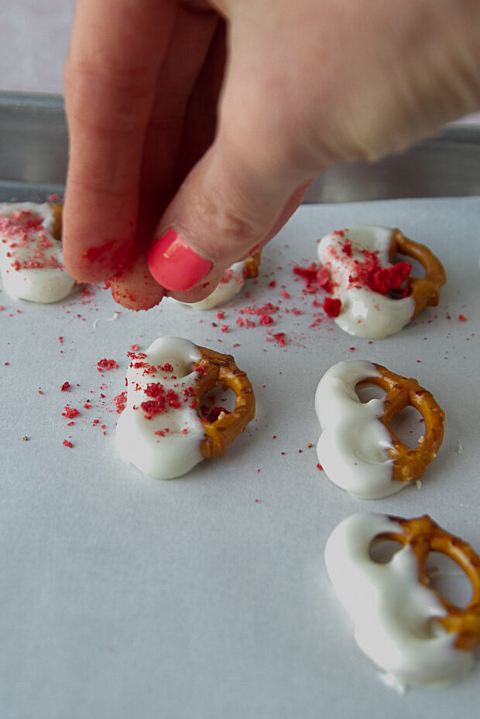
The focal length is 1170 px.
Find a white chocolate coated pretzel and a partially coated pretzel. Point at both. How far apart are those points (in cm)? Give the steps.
White chocolate coated pretzel: pixel (176, 407), depth ≈ 36.2 cm
Partially coated pretzel: pixel (426, 409), depth ≈ 36.2 cm
Gap in the image plane ≈ 7.7 cm
Depth gap = 36.2 - 36.2 = 0.0 cm
Total distance = sqrt(gap in the image plane^2 + depth gap^2) = sqrt(7.7^2 + 0.0^2) = 7.7 cm
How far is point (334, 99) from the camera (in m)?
0.250
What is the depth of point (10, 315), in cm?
40.5
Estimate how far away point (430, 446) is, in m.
0.351
